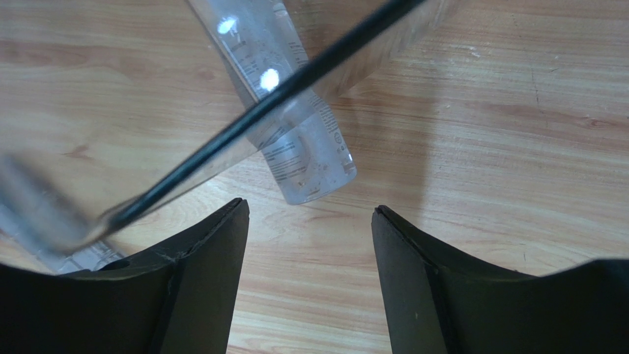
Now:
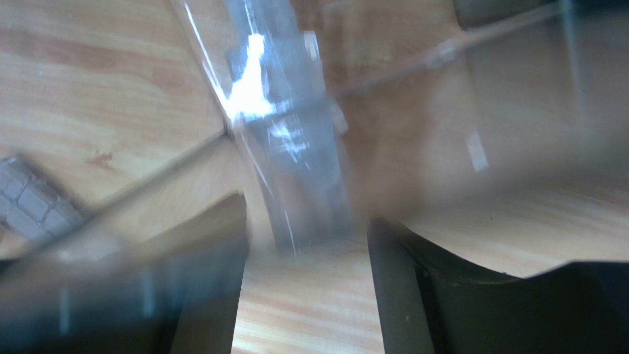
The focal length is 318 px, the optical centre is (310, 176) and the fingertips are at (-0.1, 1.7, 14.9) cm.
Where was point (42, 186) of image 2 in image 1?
[29, 183]
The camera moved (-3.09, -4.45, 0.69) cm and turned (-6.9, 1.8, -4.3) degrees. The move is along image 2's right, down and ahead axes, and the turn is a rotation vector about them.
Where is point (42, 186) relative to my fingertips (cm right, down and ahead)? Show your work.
In image 1: (29, 183)
Lens distortion: small
Corrected for the turn = (29, 183) rotated by (6.9, -1.8, 4.3) degrees = (10, 122)
Parallax in y = 122 − 186 = -64 px
Pixels from centre = 122 − 176 = -54 px
Depth = (focal length × move down − pixels from centre × move ahead) / parallax = (318 × (-4.45) − (-54) × 0.69) / (-64) = (-1415.1 − (-37.26)) / (-64) = -1377.84 / (-64) = 21.5 cm
Right of the camera ≈ -18.4 cm
Down from the camera ≈ 0.7 cm
Offset = (right, down, depth) − fingertips = (-18.4, 0.7, 21.5) − (-0.1, 1.7, 14.9) = (-18.3, -1.0, 6.6) cm
Would closing now pinch that exact spot? no
